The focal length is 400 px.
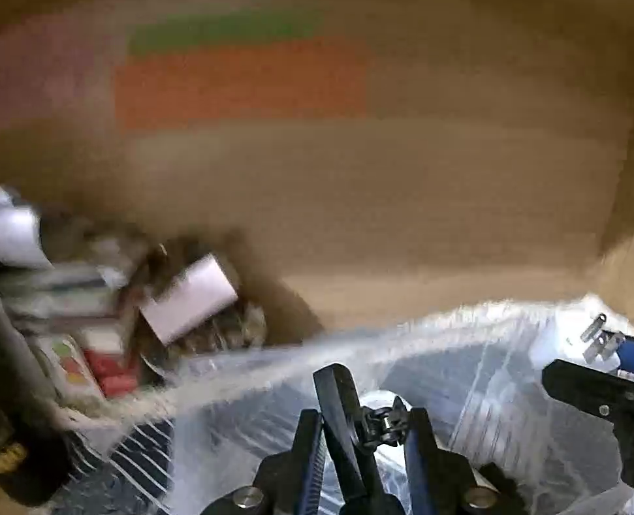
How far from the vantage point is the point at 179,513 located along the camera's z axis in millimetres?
150

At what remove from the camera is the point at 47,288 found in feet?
0.741

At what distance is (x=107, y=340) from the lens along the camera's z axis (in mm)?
252

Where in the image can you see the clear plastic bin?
(503, 348)

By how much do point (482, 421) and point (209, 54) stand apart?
36.1 cm

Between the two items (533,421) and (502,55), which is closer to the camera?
(533,421)

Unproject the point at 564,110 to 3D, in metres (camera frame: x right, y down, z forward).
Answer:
(0.241, -0.161, 0.332)

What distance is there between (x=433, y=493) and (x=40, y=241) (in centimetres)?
24.2

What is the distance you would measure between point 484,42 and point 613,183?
0.241m

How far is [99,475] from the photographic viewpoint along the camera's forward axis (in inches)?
8.97

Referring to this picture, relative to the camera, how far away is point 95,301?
230 millimetres

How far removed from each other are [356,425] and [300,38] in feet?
0.924

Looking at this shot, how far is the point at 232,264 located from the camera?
363 mm

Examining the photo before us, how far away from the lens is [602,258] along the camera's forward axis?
0.414 meters

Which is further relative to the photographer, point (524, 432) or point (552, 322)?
point (552, 322)

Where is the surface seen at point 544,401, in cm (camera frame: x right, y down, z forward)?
(19.8, 12.1, 29.3)

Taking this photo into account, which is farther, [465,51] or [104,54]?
[465,51]

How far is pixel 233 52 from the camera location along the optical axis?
11.03 inches
